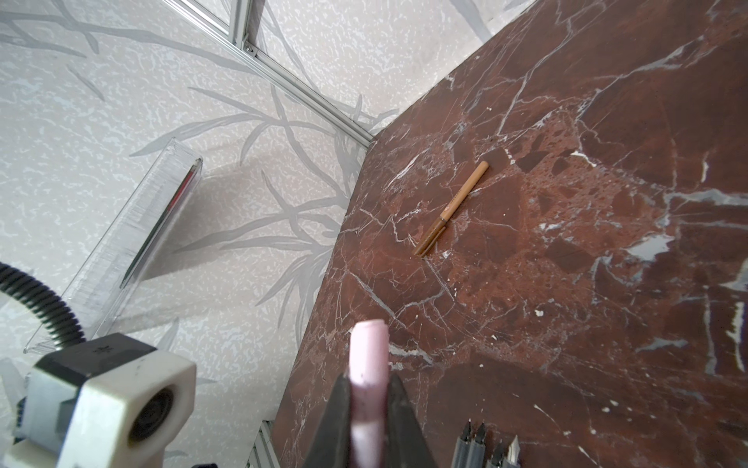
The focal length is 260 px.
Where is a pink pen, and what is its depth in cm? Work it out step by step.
Location: (367, 367)
Edge pixels: (351, 393), (386, 393)
Size in the image = 386 - 351 = 35 px
True size ≈ 1.1 cm
Depth = focal length × true size / size in the image = 260 × 1.1 / 35 = 8.2 cm
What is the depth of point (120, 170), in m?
0.52
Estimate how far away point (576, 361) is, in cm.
17.8
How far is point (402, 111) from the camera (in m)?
0.68
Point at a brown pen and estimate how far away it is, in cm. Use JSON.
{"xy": [437, 228], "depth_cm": 34.0}
